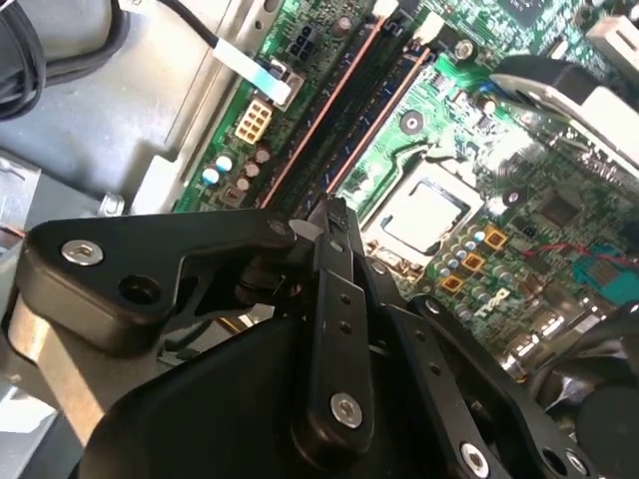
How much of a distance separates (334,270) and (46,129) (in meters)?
0.192

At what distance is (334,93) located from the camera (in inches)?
6.25

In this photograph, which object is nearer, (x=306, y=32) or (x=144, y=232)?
(x=144, y=232)

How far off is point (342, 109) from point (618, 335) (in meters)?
0.177

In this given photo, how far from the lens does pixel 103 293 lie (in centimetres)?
6.4

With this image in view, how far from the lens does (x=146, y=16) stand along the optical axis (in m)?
0.183

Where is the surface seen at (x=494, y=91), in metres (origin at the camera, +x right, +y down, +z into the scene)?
(0.080, -0.067, 0.177)

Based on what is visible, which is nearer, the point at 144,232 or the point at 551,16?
the point at 144,232

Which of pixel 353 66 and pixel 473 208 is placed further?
pixel 473 208

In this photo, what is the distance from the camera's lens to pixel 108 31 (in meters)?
0.186

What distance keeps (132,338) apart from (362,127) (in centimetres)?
13.9

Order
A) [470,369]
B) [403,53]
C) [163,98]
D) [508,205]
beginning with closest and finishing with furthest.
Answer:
1. [470,369]
2. [403,53]
3. [163,98]
4. [508,205]

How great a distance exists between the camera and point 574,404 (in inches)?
7.80

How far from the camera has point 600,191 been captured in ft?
0.727

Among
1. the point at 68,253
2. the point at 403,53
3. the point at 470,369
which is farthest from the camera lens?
the point at 403,53

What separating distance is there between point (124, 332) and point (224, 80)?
0.529ft

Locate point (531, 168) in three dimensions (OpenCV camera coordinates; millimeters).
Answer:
(116, -38, 213)

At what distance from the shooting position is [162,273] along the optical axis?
2.93 inches

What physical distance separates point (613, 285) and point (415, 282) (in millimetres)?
109

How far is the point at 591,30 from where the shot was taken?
178mm

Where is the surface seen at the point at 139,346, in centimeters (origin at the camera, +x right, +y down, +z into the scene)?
(-3.1, 1.9, 6.8)

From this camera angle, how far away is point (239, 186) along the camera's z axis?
19.8 centimetres

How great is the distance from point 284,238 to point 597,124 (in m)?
0.112
